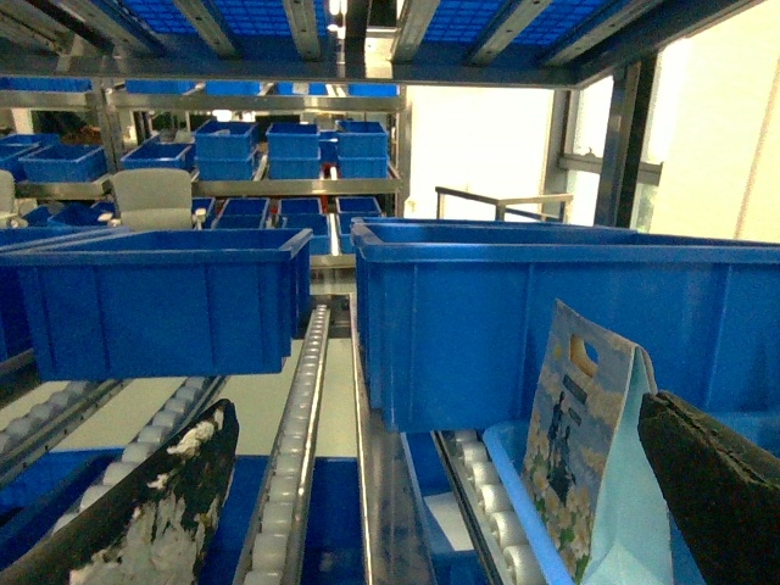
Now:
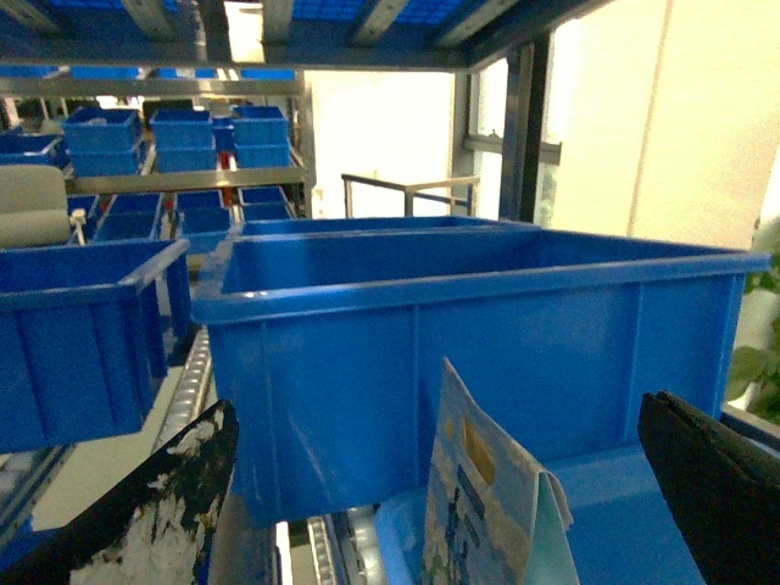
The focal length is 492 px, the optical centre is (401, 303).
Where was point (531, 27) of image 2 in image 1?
[640, 46]
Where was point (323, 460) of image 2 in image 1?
[447, 384]
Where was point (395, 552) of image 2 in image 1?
[503, 459]
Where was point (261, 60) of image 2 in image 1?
[389, 77]
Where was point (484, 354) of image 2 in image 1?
[584, 312]
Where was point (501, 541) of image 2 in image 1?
[602, 411]
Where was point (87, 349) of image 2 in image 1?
[249, 300]
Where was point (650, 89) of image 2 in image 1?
[760, 108]
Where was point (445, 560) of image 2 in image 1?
[546, 454]
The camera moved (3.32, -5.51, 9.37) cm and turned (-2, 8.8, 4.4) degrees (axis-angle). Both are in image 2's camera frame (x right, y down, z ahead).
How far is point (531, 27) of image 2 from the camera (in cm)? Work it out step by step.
Same point in image 1: (640, 46)
Lens distortion: small
With the camera's turn undone = (640, 46) rotated by (2, -8.8, -4.4) degrees = (536, 25)
Parallax in x = 536 - 531 = 5 px, too small to triangulate
Estimated depth ≈ 72.3 cm
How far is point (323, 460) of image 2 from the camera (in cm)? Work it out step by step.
Same point in image 1: (447, 384)
Lens distortion: small
With the camera's turn undone = (447, 384) rotated by (2, -8.8, -4.4) degrees = (377, 365)
Parallax in y = 365 - 460 = -95 px
Pixels from centre = 365 - 303 = 62 px
Depth = (focal length * move down - pixels from centre * move ahead) / parallax = (492 * (-5.51) - 62 * 9.37) / (-95) = (-2710.92 - 580.94) / (-95) = -3291.86 / (-95) = 34.7 cm
